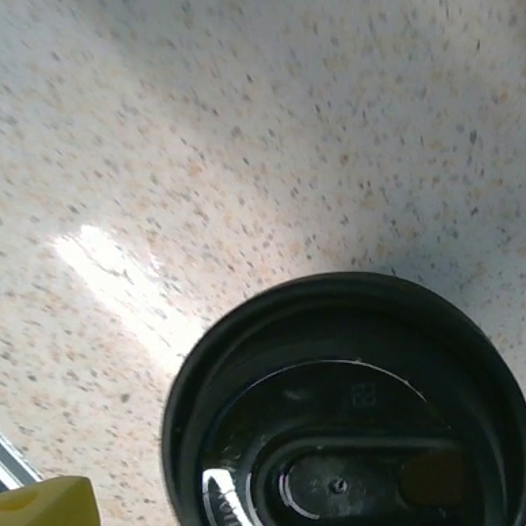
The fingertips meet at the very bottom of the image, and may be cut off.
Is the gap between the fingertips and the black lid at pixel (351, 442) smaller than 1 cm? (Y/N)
N
